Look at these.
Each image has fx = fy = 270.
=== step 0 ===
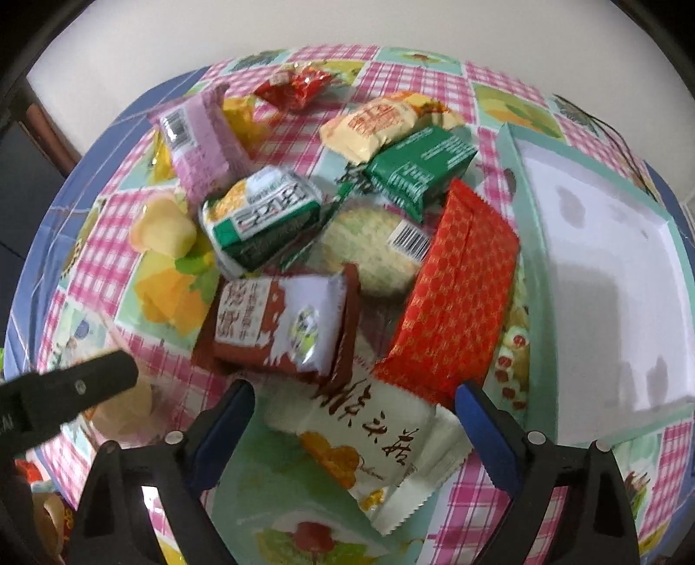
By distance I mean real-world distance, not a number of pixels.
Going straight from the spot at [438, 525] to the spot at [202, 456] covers 0.121 meters.
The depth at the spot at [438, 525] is 0.100 meters.
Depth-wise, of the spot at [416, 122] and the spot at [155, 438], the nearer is the spot at [155, 438].
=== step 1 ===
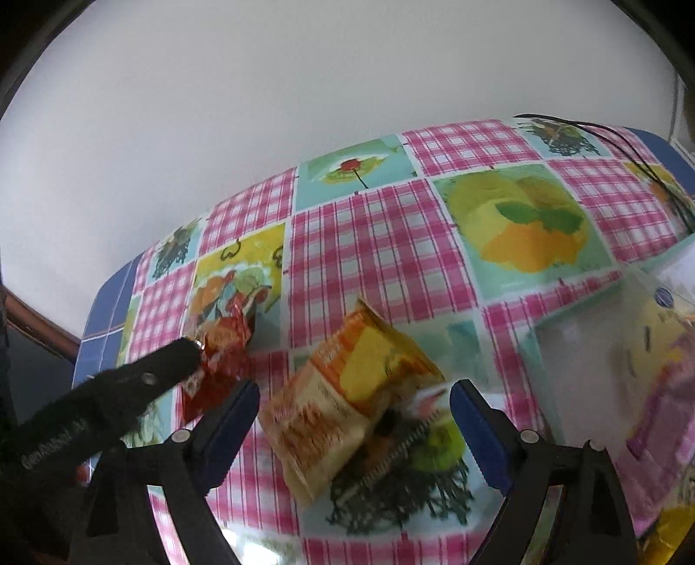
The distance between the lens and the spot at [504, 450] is 0.063 meters.
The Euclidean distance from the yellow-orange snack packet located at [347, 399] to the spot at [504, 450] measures 0.069 meters.
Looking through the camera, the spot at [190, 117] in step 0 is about 0.120 meters away.
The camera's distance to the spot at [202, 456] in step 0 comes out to 0.060 meters.
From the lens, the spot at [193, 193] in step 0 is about 0.144 meters away.
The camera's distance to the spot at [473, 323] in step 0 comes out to 0.120 meters.
